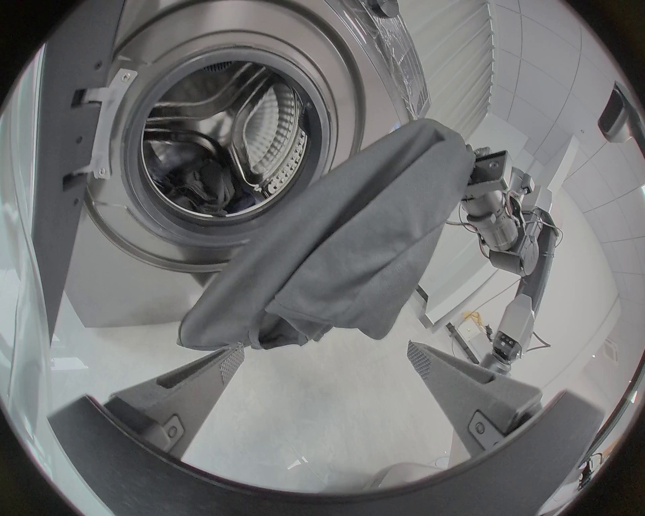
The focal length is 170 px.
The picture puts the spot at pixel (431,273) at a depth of 225 centimeters.
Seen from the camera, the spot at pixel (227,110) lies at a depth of 33 centimeters.
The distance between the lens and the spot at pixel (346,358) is 70 centimeters.
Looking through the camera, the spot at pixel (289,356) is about 55 centimeters away.
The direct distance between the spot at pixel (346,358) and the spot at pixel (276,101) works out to 98 centimeters.
